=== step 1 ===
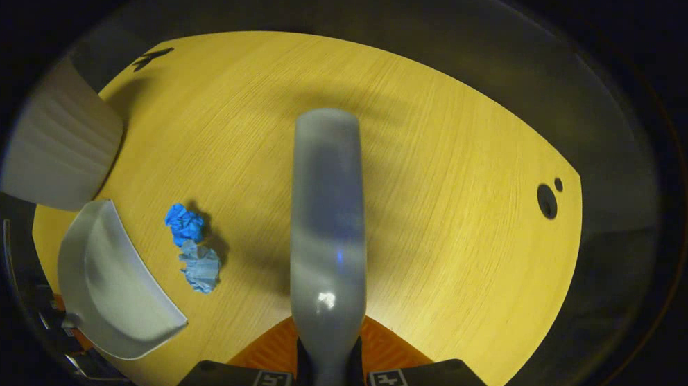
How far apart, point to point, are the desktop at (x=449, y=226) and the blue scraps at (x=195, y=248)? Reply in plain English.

Around 22.8 centimetres, point to point.

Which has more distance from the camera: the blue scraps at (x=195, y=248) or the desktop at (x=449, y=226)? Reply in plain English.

The desktop is farther.

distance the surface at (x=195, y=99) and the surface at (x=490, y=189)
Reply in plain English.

My estimate is 37.8 centimetres.

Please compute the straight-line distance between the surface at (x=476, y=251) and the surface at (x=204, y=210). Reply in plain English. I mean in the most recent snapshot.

Close to 27.1 centimetres.

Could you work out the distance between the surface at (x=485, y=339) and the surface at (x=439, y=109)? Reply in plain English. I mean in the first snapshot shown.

Straight line: 31.3 centimetres.

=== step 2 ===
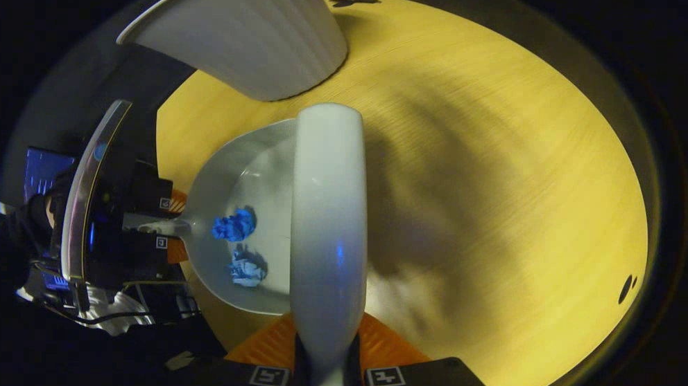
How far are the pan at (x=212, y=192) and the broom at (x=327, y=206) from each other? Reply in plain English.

Approximately 20.3 centimetres.

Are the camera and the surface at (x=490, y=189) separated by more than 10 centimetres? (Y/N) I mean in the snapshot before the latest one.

Y.

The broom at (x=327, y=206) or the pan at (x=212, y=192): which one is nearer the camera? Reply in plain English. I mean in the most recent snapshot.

The broom is nearer the lens.

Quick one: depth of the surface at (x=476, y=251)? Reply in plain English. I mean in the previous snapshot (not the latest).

That's 18.9 centimetres.

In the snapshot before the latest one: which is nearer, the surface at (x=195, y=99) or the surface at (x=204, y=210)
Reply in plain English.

Looks like the surface at (x=204, y=210).

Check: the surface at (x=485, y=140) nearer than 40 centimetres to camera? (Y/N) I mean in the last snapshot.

Y.

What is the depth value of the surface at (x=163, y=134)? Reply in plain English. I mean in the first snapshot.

Around 20.1 centimetres.

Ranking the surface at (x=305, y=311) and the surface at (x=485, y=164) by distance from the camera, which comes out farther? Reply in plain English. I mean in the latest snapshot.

The surface at (x=485, y=164) is farther.

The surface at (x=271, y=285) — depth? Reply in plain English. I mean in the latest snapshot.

About 21.2 centimetres.

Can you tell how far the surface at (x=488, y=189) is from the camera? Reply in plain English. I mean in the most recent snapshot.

18.0 centimetres, roughly.

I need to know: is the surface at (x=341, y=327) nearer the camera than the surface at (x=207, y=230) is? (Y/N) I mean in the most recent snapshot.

Y.

